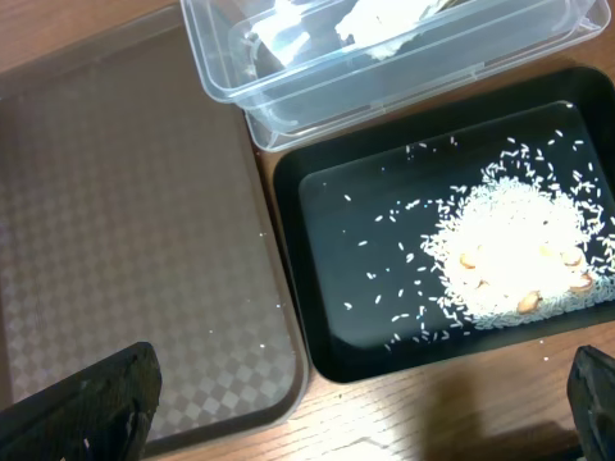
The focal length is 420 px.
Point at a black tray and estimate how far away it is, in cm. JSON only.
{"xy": [336, 256], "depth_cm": 35.3}
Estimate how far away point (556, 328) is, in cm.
31.1
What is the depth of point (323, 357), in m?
0.331
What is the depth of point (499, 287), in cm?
32.7
